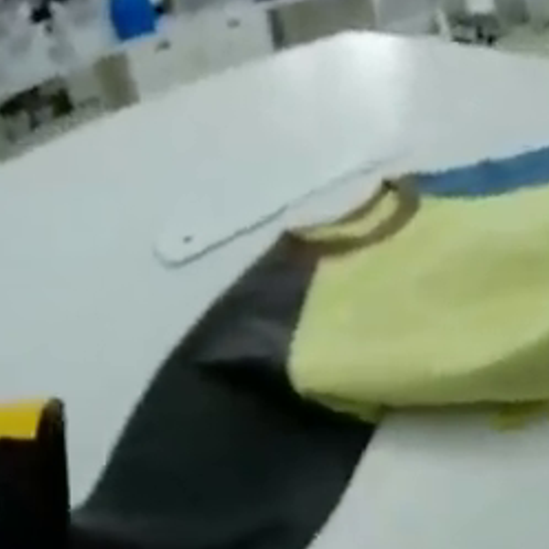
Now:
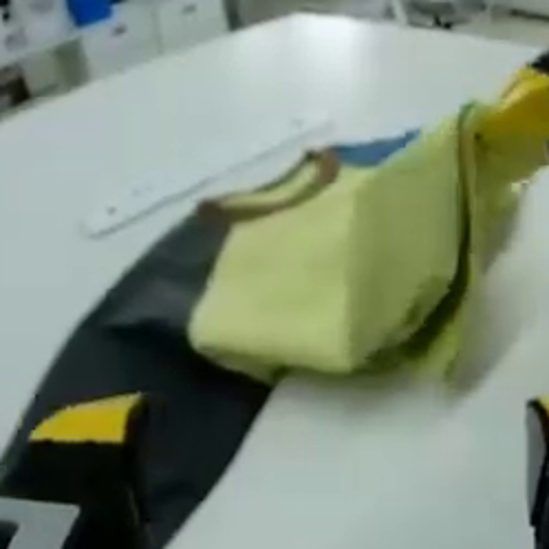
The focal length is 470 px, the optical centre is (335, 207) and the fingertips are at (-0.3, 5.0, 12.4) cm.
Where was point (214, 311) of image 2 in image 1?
[312, 349]
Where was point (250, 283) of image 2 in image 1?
[345, 320]
